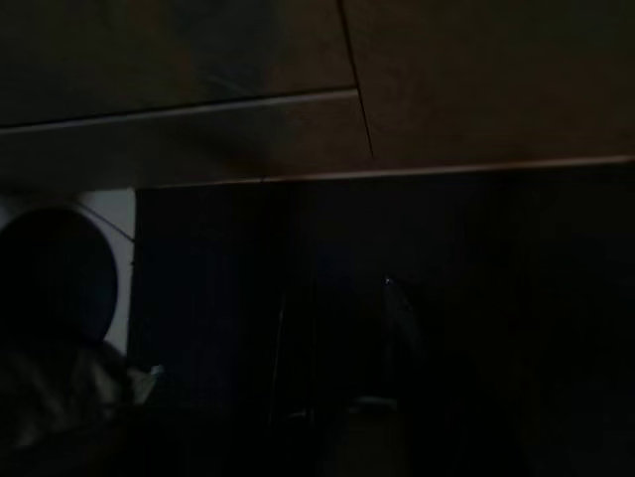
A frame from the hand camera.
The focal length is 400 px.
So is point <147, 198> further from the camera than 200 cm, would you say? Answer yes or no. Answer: No
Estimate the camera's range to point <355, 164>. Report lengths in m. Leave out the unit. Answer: 0.615
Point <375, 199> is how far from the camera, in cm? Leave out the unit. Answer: 64.3
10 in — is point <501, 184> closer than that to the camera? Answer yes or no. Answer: No
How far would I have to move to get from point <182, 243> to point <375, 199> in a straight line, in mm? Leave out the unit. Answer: 353
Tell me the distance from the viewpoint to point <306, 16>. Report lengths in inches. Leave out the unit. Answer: 11.1
